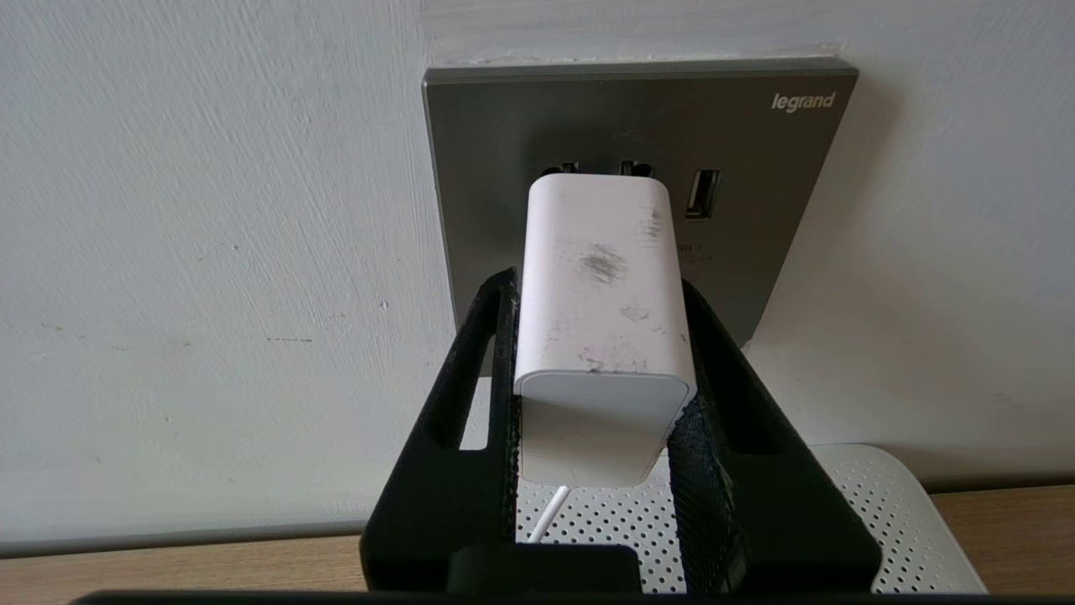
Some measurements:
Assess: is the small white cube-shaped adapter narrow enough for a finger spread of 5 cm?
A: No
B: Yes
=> B
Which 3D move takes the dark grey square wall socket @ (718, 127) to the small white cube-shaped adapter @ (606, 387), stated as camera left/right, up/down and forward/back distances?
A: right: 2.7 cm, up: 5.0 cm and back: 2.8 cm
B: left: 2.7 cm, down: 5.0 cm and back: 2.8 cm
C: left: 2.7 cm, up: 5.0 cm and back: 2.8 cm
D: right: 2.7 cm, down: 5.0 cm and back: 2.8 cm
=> B
